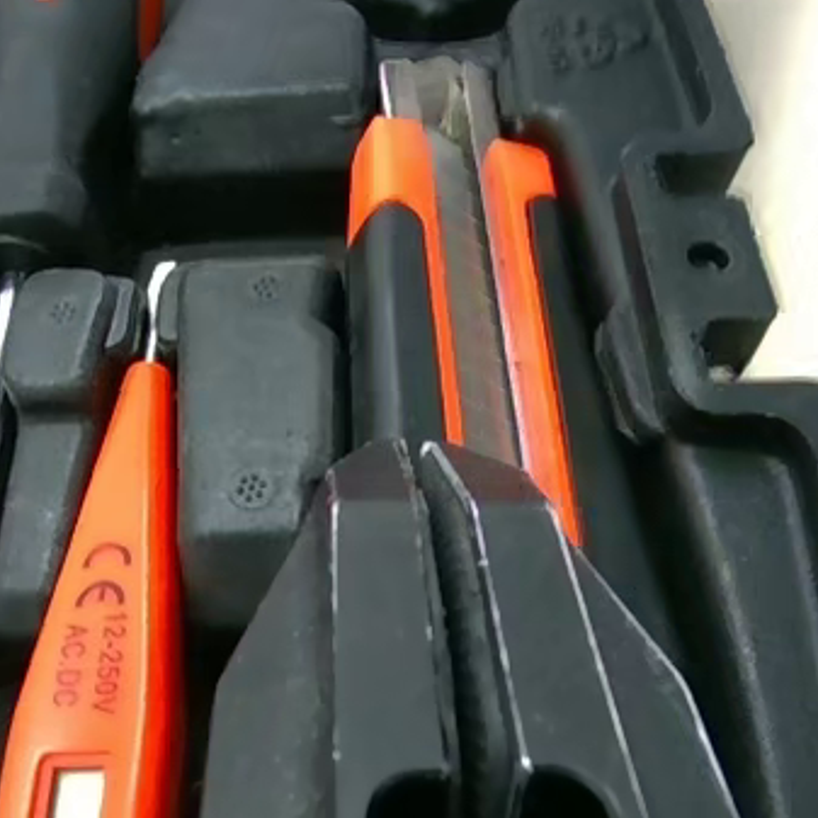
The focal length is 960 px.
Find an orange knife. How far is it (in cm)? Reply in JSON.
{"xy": [438, 290], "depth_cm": 11.9}
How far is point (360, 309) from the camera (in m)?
0.12
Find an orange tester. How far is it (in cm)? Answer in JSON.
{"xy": [86, 729], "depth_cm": 9.3}
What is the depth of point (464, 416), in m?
0.11
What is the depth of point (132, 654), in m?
0.10
